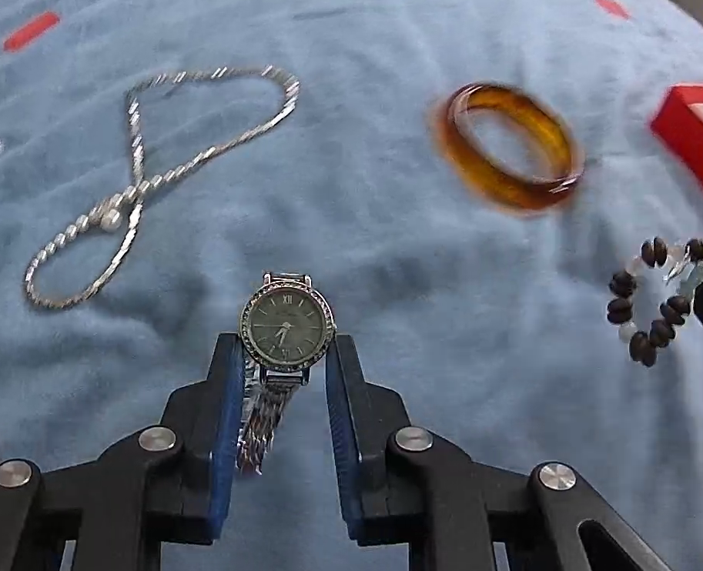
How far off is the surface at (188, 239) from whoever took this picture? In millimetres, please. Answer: 167 mm.
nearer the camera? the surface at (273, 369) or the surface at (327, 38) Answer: The surface at (273, 369).
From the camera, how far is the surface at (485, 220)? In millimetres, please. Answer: 193 mm.
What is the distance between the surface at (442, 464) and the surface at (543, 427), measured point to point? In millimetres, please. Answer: 95 mm.
